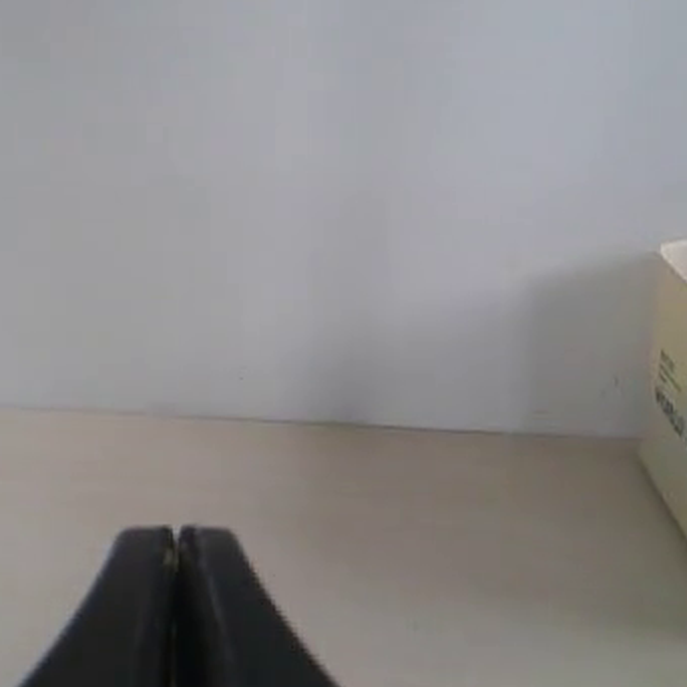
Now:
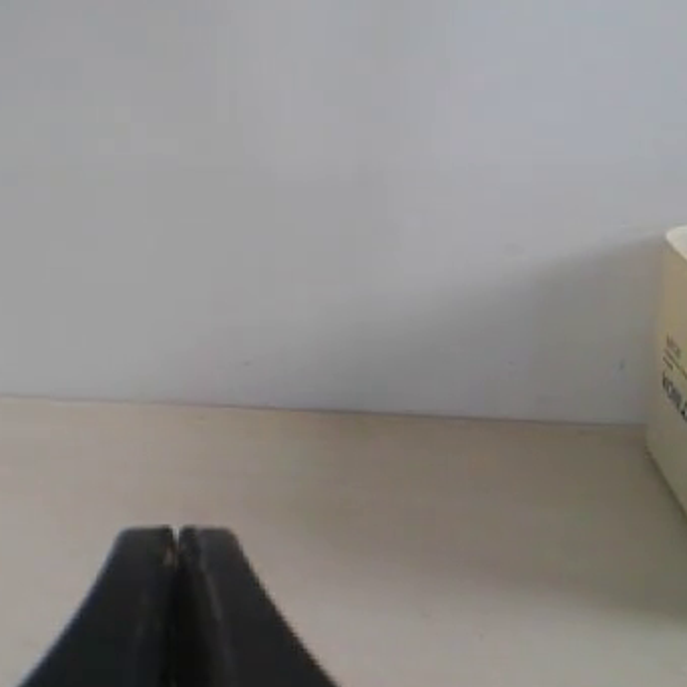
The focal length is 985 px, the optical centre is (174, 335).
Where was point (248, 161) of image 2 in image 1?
[243, 173]
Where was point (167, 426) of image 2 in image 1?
[161, 438]
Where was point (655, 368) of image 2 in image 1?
[649, 383]
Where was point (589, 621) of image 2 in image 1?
[583, 636]
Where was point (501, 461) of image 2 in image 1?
[494, 474]
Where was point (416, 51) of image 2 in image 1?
[412, 64]
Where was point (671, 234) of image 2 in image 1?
[665, 249]
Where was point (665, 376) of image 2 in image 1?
[659, 391]
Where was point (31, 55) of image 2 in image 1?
[27, 65]
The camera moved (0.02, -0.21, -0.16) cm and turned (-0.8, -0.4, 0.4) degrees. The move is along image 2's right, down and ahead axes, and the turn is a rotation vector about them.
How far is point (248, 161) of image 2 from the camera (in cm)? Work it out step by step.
Match in image 1: (243, 173)
Lens distortion: small
Corrected for the turn = (243, 173) rotated by (0.8, 0.4, -0.4) degrees = (249, 158)
Disparity in y = 158 - 161 = -3 px, too small to triangulate
Depth ≈ 62.8 cm
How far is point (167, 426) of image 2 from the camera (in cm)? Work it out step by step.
Match in image 1: (161, 438)
Lens distortion: small
Corrected for the turn = (161, 438) rotated by (0.8, 0.4, -0.4) degrees = (169, 424)
Disparity in x = 169 - 167 = 2 px, too small to triangulate
Depth ≈ 67.8 cm
